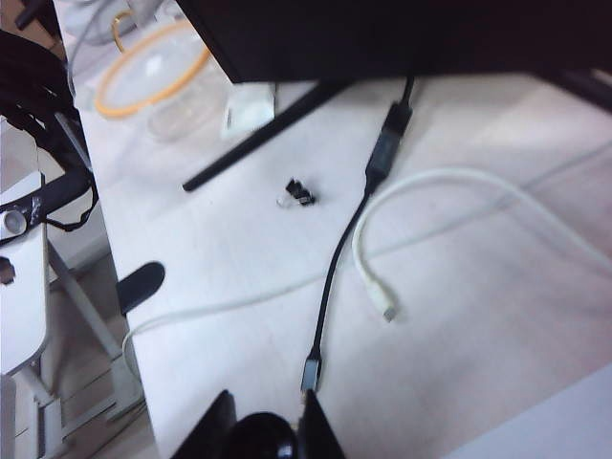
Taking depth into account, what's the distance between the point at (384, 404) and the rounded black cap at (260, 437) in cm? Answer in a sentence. The 3D distance between the point at (384, 404) and the rounded black cap at (260, 437) comes to 21.8 cm.
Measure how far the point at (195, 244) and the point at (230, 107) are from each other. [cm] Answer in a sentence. The point at (230, 107) lies at a distance from the point at (195, 244) of about 18.6 cm.
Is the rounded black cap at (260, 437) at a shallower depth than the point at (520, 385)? yes
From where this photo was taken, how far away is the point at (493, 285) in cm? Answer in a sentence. Seen from the camera, the point at (493, 285) lies at a depth of 29.3 cm.
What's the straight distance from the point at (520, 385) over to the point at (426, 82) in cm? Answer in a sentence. The Euclidean distance from the point at (520, 385) to the point at (426, 82) measures 28.9 cm.
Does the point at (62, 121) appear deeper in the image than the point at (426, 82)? yes
